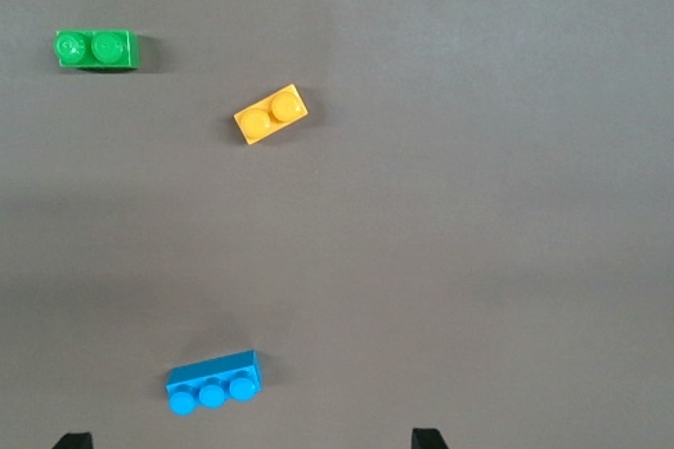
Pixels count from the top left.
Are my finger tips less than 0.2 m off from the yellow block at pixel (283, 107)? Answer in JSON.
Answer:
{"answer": false}
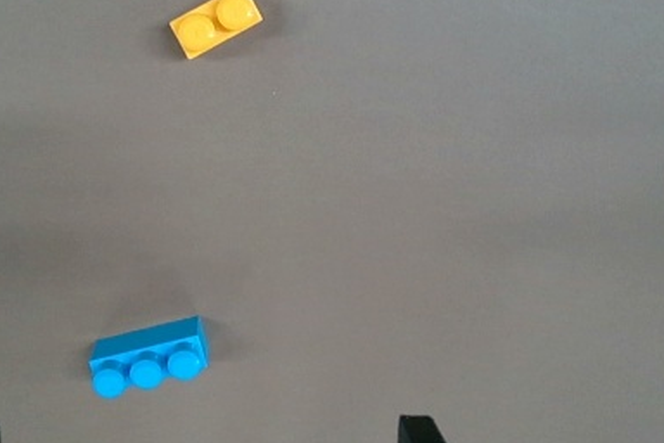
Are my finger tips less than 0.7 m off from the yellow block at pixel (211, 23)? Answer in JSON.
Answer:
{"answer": true}
